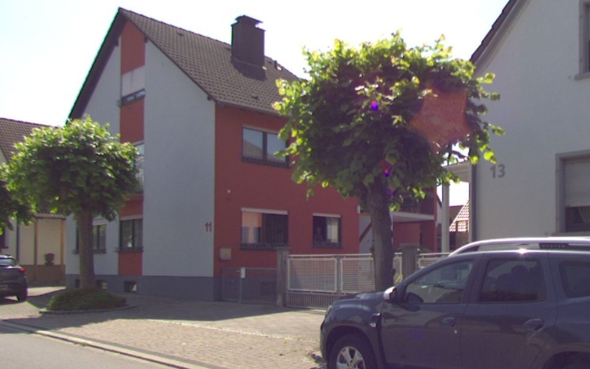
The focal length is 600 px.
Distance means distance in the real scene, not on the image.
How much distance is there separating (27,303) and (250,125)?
896cm

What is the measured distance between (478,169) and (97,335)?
26.8 feet

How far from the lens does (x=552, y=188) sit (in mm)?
10394

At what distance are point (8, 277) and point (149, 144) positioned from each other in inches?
244

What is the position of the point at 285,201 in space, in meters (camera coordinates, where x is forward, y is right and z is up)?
(20.99, -0.30, -0.57)

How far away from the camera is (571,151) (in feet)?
33.4

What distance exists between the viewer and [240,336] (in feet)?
36.8

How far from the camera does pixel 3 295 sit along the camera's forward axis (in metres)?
20.8

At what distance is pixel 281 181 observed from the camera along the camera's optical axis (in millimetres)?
20925

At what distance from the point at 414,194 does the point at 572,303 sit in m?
6.23

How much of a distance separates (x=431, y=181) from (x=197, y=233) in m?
11.2

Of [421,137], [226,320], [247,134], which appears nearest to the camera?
[421,137]

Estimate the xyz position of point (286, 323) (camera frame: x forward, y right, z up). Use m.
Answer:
(12.86, -0.17, -2.90)

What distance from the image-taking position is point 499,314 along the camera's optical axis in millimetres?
5020

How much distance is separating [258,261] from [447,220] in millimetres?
7907

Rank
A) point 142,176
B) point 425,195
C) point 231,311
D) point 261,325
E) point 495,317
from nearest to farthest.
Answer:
point 495,317, point 425,195, point 261,325, point 231,311, point 142,176

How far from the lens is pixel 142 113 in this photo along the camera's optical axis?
76.8 feet

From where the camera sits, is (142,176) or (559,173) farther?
(142,176)

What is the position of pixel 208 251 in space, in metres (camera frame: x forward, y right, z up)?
(19.22, -2.62, -2.04)

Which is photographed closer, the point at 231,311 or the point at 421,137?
the point at 421,137

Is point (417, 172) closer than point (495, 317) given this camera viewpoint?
No

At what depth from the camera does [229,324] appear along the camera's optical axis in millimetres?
12901

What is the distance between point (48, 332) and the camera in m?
13.0
